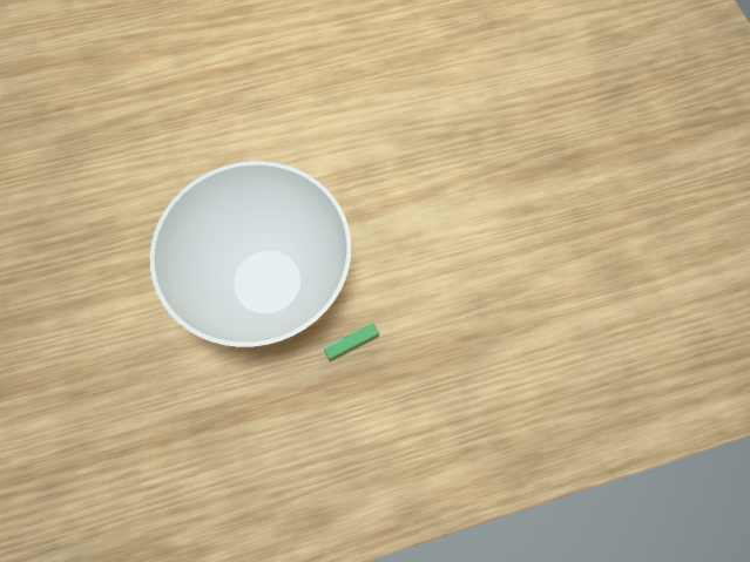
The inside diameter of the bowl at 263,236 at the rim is 16.5 centimeters.
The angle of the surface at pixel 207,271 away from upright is 34 degrees.
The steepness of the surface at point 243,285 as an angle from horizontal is 0 degrees.
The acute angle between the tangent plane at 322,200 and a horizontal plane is 71 degrees.
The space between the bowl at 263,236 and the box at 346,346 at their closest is 3.7 centimeters.
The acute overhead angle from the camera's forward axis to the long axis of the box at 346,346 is 59 degrees.
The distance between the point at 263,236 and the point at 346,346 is 14.3 centimeters.
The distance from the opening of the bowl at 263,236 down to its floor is 8.7 centimeters.
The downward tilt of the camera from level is 71 degrees.
